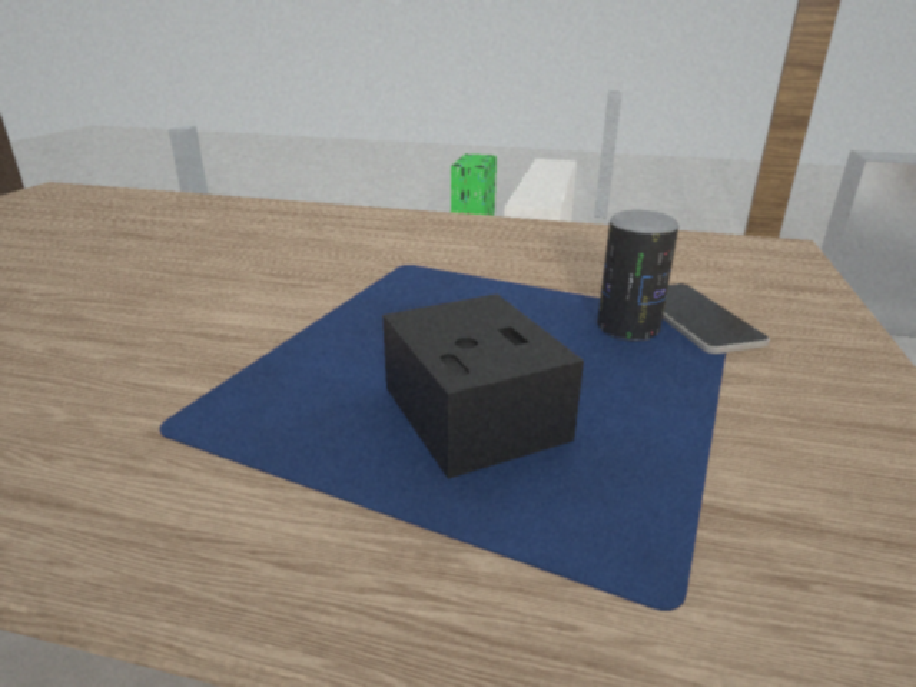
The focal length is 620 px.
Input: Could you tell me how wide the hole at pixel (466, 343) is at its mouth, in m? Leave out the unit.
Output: 0.018
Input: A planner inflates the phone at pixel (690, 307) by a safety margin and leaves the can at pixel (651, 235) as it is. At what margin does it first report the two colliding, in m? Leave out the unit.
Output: 0.016
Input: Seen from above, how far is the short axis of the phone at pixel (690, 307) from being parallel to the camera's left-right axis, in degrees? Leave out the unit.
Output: 16
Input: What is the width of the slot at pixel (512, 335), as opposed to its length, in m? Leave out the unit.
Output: 0.013
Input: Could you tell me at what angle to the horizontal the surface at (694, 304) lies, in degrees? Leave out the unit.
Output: 0
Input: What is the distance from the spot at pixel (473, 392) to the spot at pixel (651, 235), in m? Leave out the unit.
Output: 0.270
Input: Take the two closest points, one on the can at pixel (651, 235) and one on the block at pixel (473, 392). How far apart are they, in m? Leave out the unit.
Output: 0.132
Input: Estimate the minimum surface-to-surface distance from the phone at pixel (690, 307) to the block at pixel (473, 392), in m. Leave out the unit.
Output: 0.203
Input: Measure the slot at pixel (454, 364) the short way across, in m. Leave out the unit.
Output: 0.012
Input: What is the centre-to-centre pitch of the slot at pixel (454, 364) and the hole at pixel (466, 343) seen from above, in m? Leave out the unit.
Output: 0.034
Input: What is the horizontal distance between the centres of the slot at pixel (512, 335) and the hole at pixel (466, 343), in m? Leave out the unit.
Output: 0.039
